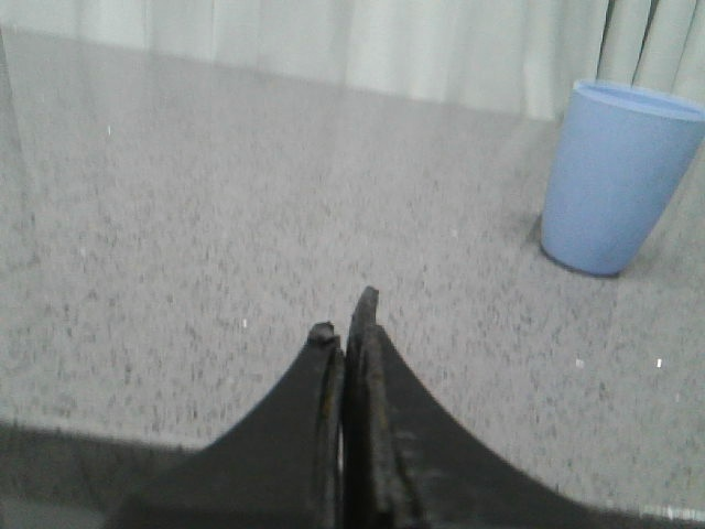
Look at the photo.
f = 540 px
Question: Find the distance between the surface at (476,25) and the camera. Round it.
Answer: About 72 centimetres from the camera.

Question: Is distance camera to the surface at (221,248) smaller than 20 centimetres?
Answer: no

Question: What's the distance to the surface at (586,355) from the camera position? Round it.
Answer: Maybe 27 centimetres.

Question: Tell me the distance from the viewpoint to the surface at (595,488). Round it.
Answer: Roughly 19 centimetres.

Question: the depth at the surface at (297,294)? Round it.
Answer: That's 27 centimetres.

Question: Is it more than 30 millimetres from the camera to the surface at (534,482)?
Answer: yes

